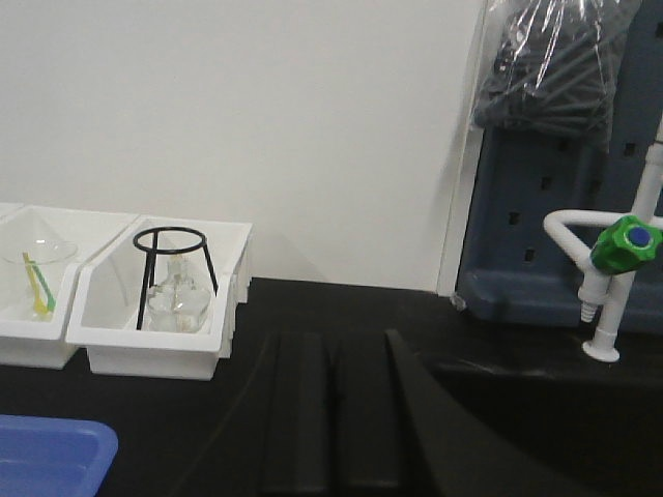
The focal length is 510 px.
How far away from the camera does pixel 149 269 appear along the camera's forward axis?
569 millimetres

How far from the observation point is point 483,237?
0.753m

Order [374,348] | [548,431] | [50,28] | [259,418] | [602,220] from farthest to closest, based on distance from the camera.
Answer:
1. [50,28]
2. [548,431]
3. [602,220]
4. [374,348]
5. [259,418]

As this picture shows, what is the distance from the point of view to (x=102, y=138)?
74.1 cm

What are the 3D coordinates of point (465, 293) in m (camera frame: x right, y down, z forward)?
(0.193, 0.084, 0.749)

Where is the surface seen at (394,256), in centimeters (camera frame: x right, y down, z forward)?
(9.6, 3.2, 79.8)

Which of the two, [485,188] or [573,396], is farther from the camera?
[485,188]

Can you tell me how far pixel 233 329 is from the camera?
24.16 inches

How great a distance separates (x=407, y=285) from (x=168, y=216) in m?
0.383

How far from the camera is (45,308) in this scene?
628mm

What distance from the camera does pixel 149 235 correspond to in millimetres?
625

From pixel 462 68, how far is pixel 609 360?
0.425 m

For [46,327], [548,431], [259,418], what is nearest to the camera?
[259,418]

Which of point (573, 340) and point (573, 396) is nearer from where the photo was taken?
point (573, 396)

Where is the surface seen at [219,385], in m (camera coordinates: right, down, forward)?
(-0.121, 0.161, 0.556)

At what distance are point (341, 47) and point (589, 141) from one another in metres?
0.341

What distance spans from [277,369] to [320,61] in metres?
0.656

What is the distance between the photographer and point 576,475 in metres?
0.618

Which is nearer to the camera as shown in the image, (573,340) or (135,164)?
(573,340)

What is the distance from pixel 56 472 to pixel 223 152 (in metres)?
0.452

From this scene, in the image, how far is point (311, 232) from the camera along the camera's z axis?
0.787m

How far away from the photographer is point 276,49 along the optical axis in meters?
0.696

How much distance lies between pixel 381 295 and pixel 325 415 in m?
0.709
